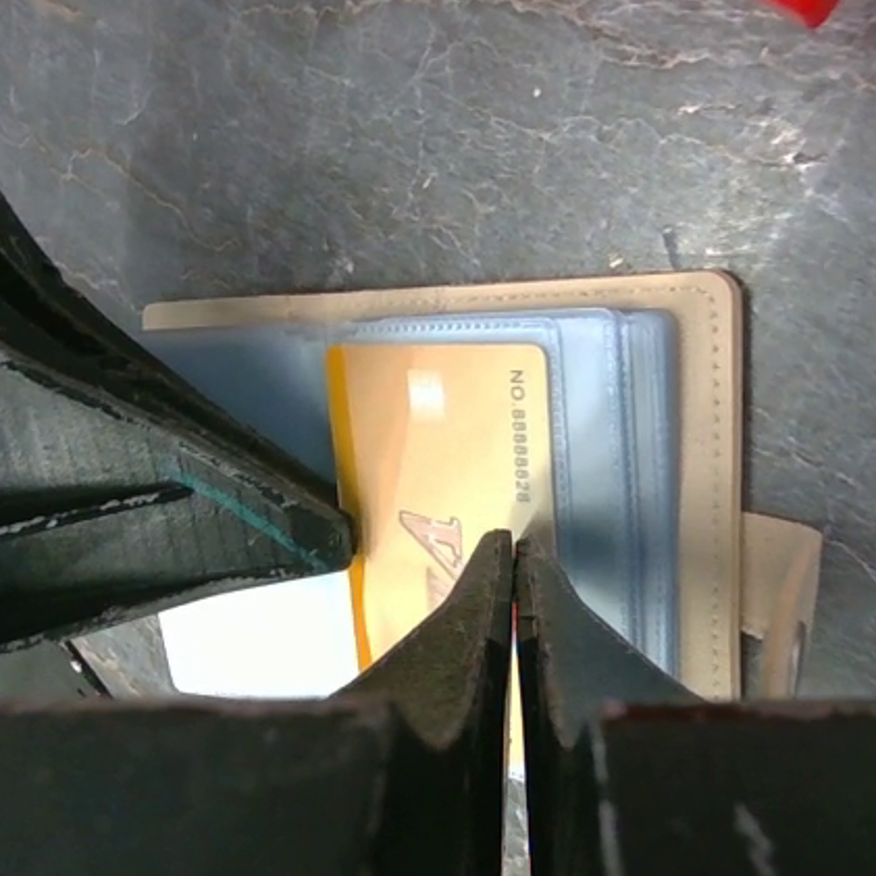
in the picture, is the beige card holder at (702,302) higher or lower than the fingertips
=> higher
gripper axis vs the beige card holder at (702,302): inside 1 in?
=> no
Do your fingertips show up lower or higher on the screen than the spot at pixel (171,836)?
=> higher
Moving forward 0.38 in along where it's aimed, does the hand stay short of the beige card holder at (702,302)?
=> yes
